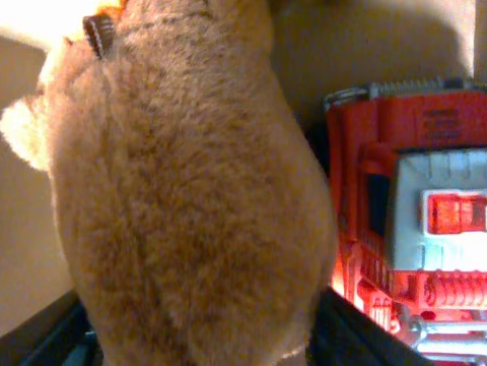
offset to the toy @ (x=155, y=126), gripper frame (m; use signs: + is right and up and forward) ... [-0.011, 0.051, 0.003]
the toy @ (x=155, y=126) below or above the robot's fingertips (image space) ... above
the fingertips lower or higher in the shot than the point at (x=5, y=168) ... lower
